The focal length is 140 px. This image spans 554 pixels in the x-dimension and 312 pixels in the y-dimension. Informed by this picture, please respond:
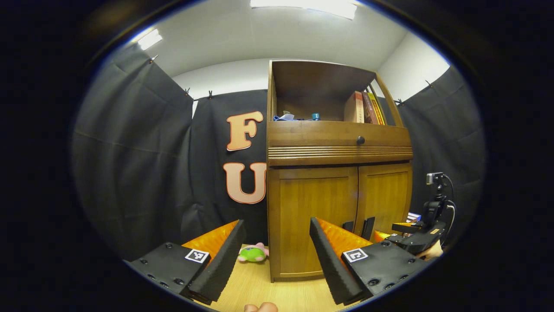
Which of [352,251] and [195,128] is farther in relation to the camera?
[195,128]

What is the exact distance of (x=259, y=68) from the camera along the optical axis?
4.418 ft

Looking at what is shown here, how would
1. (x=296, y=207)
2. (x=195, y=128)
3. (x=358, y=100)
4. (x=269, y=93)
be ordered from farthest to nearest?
(x=195, y=128) → (x=358, y=100) → (x=269, y=93) → (x=296, y=207)

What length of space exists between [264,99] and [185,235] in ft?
4.153

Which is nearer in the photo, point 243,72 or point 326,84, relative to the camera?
point 326,84

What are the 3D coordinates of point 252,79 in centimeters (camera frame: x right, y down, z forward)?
(-25.4, -96.8, 127.2)

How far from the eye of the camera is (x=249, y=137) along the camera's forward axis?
92.1 cm

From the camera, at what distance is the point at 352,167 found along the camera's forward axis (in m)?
0.378

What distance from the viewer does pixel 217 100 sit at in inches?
41.67

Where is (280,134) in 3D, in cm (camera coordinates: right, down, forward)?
(1.1, -7.5, 39.6)

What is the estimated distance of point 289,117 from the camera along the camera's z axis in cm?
54.6

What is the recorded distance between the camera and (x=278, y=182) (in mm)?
383

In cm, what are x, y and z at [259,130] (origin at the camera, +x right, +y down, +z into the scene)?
(-11.2, -21.5, 92.3)

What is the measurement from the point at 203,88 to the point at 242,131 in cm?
102.6

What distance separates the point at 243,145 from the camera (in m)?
0.910

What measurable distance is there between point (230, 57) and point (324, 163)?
235.1 centimetres

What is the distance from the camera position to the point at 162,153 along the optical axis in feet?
2.028

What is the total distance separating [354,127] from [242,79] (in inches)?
54.38

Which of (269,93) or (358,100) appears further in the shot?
(358,100)

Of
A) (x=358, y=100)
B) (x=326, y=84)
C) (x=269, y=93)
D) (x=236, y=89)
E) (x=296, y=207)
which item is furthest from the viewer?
(x=236, y=89)

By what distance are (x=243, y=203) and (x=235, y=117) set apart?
712mm

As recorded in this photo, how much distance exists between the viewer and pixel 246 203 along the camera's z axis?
86.8 centimetres

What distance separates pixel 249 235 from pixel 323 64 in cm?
131.2
